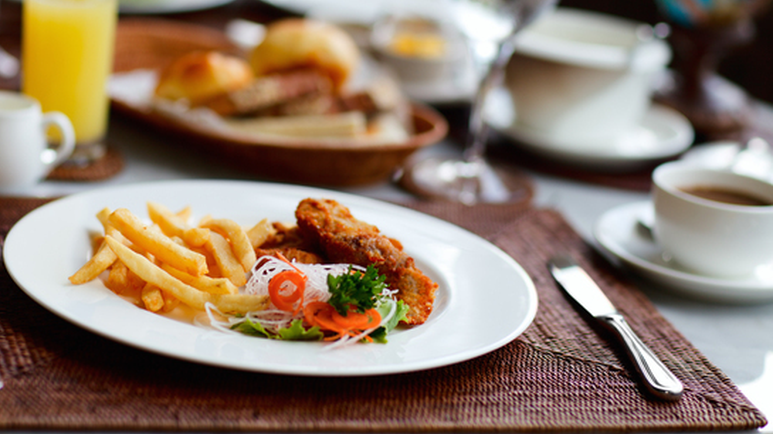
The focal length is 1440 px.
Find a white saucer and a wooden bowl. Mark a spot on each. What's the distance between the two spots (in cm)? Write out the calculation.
White saucer: at (614, 149), depth ≈ 104.0 cm
Wooden bowl: at (260, 149), depth ≈ 93.1 cm
Offset in the image plane ≈ 25.2 cm
Depth offset = 104.0 - 93.1 = 10.9 cm
Total distance = sqrt(offset in the image plane^2 + depth offset^2) = sqrt(25.2^2 + 10.9^2) = 27.5 cm
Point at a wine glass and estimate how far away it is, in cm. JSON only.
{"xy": [491, 10], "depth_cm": 92.3}
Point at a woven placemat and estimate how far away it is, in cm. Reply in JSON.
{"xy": [243, 399], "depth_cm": 69.0}
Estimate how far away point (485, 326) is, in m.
0.739
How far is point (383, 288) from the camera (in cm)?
74.4
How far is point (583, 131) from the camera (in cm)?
104.0
